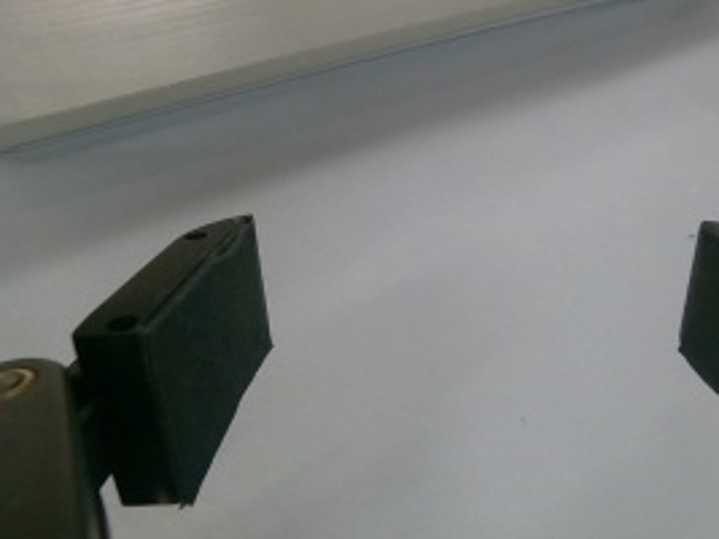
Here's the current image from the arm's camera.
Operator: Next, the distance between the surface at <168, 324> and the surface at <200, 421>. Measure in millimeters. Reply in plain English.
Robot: The real-world distance between the surface at <168, 324> and the surface at <200, 421> is approximately 17 millimetres.
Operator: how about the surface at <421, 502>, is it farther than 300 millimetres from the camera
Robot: Nope
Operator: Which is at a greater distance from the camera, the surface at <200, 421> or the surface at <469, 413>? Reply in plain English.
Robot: Depth comparison of the surface at <200, 421> and the surface at <469, 413>: the farther is the surface at <469, 413>.
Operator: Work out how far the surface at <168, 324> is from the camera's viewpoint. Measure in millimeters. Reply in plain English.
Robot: The camera depth at the surface at <168, 324> is 80 millimetres.
